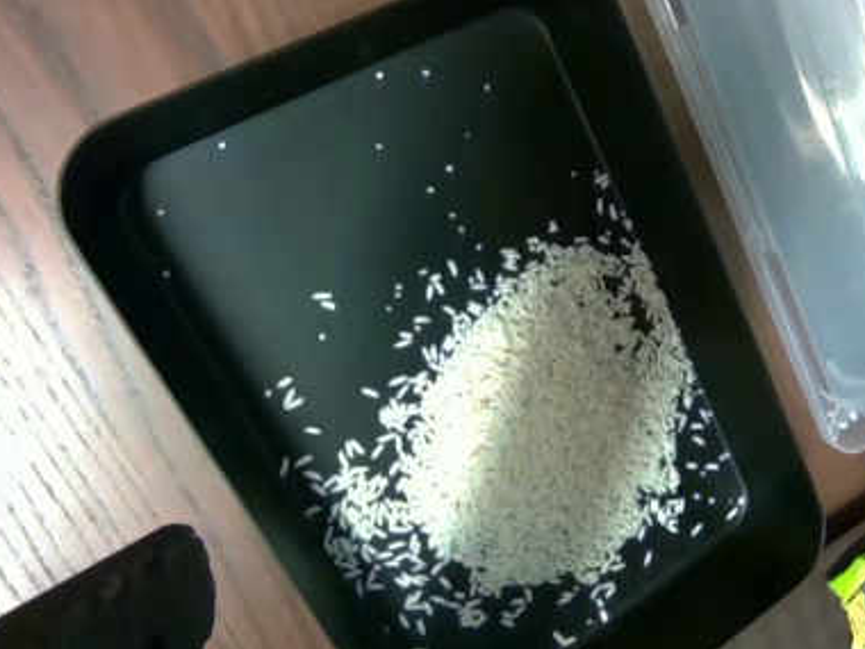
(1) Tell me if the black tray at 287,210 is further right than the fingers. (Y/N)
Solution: N
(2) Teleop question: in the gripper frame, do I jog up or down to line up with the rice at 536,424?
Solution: down
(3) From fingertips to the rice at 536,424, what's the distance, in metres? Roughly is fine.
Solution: about 0.20 metres
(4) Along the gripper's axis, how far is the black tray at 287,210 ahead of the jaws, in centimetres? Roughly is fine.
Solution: about 17 centimetres
